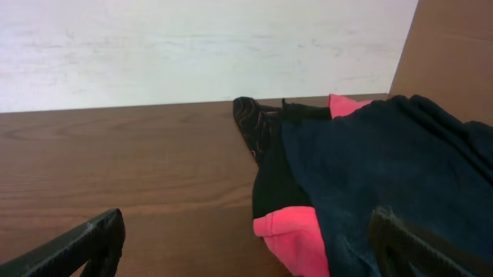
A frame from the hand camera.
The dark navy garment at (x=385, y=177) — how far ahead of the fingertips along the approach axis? Approximately 21.3 centimetres.
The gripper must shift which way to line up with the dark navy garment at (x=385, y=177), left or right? That's right.
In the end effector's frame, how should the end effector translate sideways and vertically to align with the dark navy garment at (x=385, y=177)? It's 19.0 centimetres to the right and 11.8 centimetres down.
